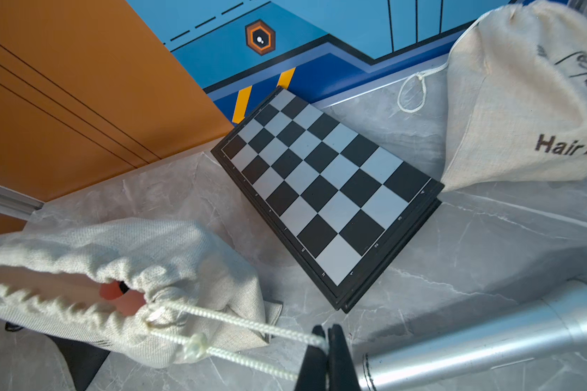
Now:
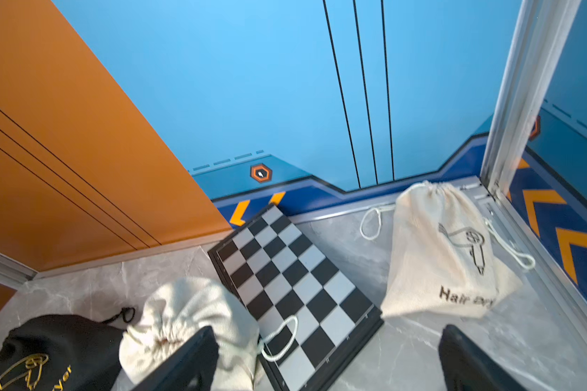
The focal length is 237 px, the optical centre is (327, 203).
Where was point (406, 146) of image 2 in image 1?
out of view
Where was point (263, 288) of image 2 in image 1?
[284, 180]
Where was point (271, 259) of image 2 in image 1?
[288, 147]
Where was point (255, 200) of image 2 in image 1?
[258, 84]
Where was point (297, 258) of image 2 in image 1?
[321, 141]
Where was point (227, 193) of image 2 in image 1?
[221, 77]
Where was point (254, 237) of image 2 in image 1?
[263, 127]
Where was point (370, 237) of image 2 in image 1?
[413, 109]
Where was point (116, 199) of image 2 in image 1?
[90, 98]
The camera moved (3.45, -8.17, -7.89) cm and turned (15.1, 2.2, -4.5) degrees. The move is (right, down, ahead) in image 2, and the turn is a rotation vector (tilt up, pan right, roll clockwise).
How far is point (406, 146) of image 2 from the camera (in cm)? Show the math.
Same point in image 1: out of view, so can't triangulate
Depth ≈ 45.5 cm
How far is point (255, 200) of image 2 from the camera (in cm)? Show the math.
Same point in image 1: (258, 84)
Lens distortion: small, but non-square pixels can throw off triangulation
Depth ≈ 52.7 cm
